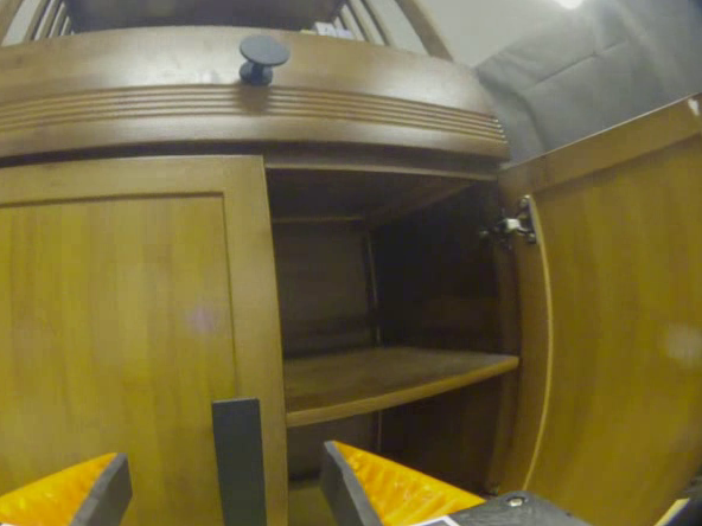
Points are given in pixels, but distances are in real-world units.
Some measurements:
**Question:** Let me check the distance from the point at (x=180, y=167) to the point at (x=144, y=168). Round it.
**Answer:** The distance is about 1 inch.

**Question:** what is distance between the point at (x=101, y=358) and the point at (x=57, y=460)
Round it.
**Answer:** Roughly 4 inches in a straight line.

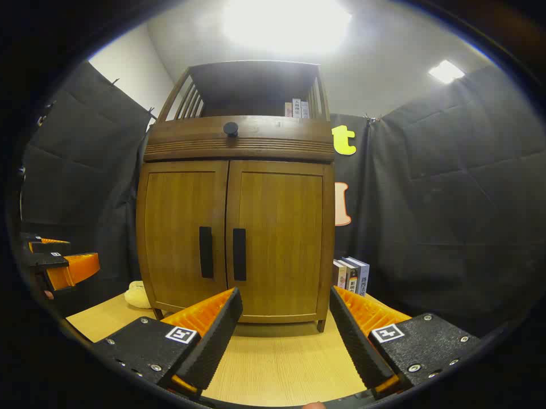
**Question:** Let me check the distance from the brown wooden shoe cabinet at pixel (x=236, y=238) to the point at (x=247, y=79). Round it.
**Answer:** The distance is about 32 inches.

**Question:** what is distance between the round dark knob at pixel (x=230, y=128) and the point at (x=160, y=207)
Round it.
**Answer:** Roughly 12 inches in a straight line.

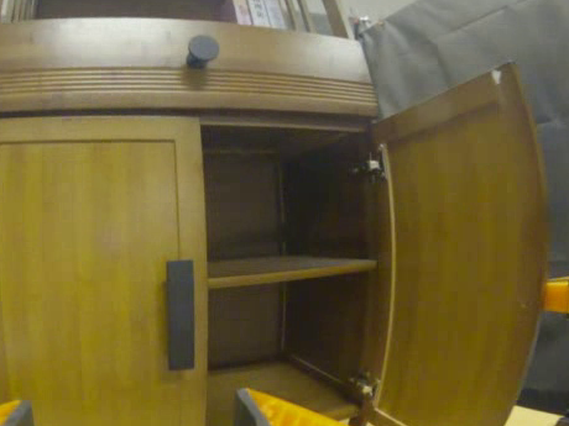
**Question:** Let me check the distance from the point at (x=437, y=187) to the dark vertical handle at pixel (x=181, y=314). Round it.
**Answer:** The distance is about 15 inches.

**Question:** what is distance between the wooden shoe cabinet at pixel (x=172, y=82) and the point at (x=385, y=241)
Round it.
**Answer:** Roughly 16 inches in a straight line.

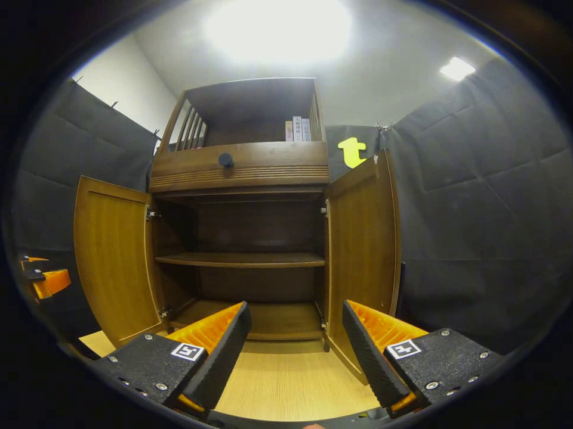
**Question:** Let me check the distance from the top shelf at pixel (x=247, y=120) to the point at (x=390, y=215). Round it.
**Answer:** The distance is about 38 inches.

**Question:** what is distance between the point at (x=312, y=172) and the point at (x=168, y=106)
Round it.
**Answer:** Roughly 83 inches in a straight line.

